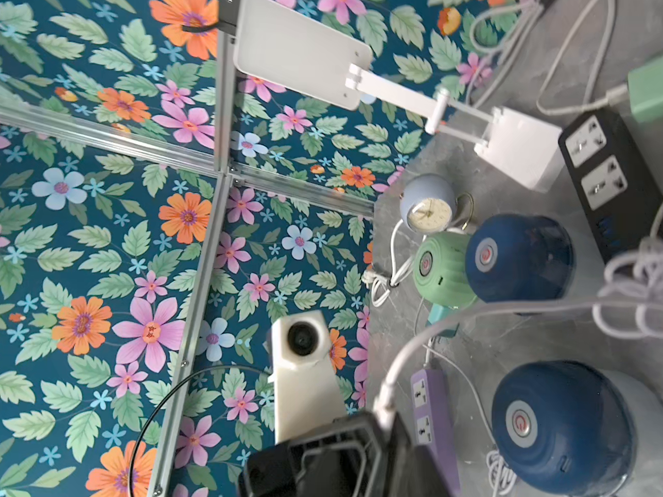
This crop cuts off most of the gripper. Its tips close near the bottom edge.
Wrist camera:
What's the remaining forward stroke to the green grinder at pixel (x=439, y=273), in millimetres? 281 mm.
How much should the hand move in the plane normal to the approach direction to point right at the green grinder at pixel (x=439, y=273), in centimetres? 8.2 cm to the right; 9.1 cm down.
